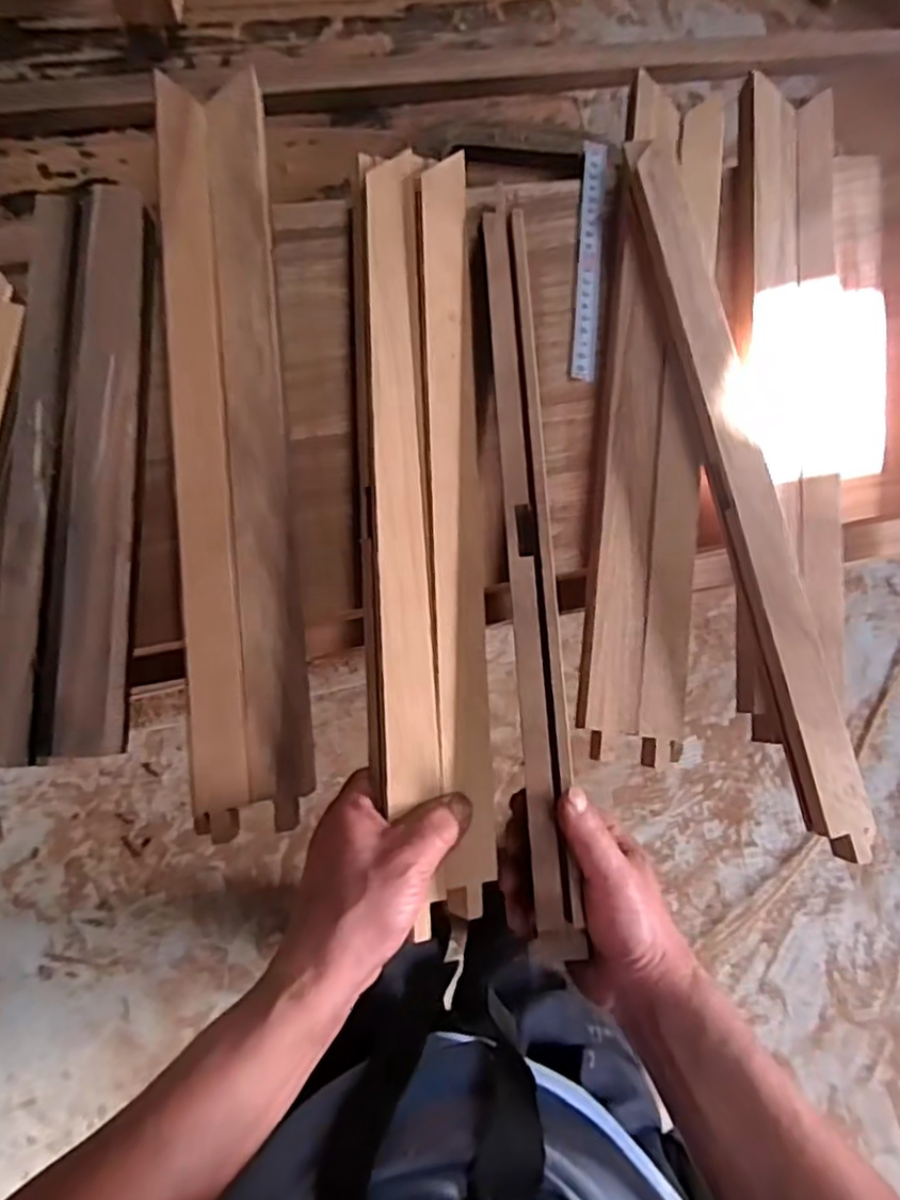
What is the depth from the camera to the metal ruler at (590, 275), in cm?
53.1
